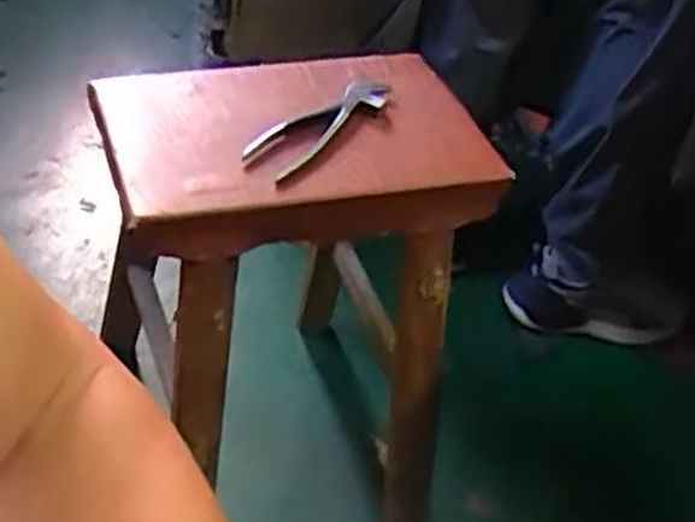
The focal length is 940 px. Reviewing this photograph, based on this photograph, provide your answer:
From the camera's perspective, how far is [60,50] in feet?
6.196

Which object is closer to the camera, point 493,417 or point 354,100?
point 354,100

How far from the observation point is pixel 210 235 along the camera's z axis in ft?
2.699

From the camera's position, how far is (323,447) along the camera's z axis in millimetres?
1252

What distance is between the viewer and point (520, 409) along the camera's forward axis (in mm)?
1355

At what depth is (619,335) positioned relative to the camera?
4.481 ft

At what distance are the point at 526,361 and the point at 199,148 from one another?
0.745 m

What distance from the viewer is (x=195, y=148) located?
0.859 meters

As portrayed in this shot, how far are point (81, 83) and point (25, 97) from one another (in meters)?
0.115

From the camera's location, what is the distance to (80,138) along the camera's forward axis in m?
1.654

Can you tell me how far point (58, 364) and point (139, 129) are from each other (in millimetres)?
538

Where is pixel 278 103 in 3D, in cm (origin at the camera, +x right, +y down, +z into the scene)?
(-7.0, -16.1, 95.4)

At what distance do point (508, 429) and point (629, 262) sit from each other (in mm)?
288

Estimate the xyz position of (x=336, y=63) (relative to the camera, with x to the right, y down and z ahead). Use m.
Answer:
(-0.012, -0.205, 0.972)

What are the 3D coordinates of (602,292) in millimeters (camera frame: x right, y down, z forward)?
(360, 44, 1352)

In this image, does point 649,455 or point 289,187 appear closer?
point 289,187

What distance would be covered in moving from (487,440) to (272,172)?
2.227 feet

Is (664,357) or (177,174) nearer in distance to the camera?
(177,174)

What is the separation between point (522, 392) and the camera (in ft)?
4.568

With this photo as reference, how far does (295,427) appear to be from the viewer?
1276 mm

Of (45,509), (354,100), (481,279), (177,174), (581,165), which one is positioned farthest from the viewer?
(481,279)

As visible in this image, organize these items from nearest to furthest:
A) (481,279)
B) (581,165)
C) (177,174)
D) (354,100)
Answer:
1. (177,174)
2. (354,100)
3. (581,165)
4. (481,279)

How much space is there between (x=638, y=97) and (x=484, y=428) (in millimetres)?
509
